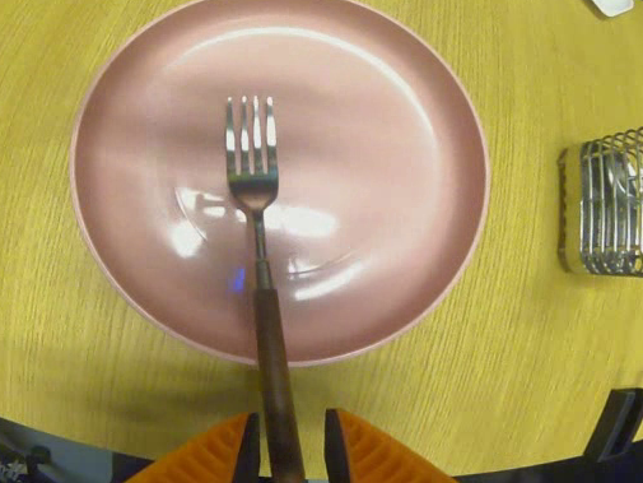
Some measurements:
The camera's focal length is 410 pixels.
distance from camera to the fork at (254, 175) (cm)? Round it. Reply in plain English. It's 20 centimetres away.
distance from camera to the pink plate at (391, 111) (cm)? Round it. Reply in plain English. It's 22 centimetres away.
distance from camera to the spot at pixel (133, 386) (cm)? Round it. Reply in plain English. It's 19 centimetres away.
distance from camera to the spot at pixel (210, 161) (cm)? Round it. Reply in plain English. It's 20 centimetres away.
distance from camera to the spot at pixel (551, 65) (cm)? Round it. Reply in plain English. It's 27 centimetres away.
